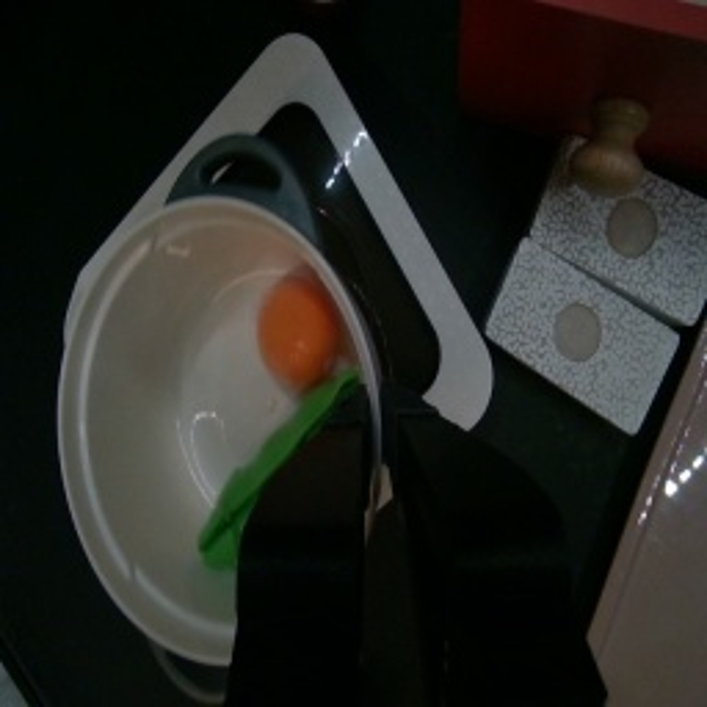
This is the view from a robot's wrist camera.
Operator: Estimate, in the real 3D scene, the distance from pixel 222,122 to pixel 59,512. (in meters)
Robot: 0.186
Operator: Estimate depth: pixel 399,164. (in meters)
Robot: 0.206
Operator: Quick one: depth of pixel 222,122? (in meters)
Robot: 0.215
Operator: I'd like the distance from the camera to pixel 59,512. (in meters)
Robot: 0.243
